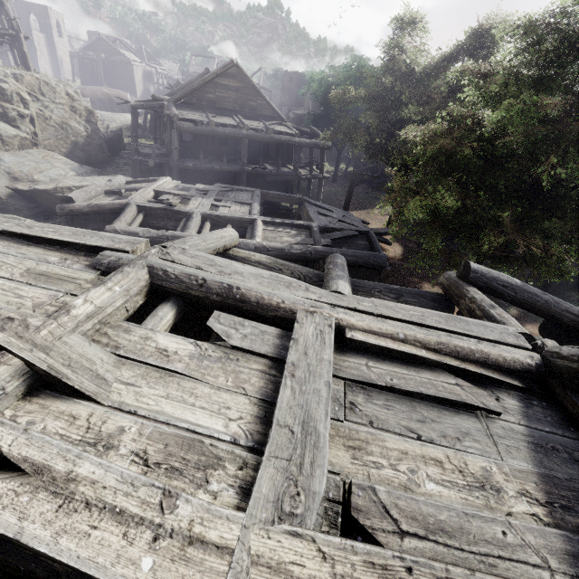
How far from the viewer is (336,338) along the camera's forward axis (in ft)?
9.84

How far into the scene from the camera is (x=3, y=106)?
52.9 ft

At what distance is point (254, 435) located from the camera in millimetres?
1974

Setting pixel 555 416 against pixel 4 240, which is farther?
pixel 4 240

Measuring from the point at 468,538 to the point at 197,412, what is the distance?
1.75m

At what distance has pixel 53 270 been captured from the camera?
3129 mm

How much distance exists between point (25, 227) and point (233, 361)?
345cm

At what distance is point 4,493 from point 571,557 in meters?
2.90

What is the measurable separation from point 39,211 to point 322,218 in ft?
48.1

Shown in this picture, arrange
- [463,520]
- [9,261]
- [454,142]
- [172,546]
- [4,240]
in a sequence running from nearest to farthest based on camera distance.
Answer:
[172,546] < [463,520] < [9,261] < [4,240] < [454,142]

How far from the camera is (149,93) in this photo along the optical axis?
5812 cm

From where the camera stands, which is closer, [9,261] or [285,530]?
[285,530]

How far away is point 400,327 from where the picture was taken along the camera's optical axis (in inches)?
117

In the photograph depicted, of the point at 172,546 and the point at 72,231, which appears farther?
the point at 72,231

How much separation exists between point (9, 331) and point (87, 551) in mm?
1609

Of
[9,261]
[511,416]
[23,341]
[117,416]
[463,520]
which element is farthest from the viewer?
[9,261]

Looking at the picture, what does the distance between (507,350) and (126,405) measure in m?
3.44

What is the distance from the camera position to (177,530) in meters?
1.35

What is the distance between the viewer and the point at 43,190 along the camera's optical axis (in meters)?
14.0

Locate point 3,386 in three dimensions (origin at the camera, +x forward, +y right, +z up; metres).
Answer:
(1.84, -1.82, -0.62)

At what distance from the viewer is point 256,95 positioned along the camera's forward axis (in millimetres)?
21047

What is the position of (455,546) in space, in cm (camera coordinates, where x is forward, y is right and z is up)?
(152, 87, -135)

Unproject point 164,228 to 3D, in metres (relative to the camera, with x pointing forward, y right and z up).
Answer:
(10.67, -4.62, 2.25)
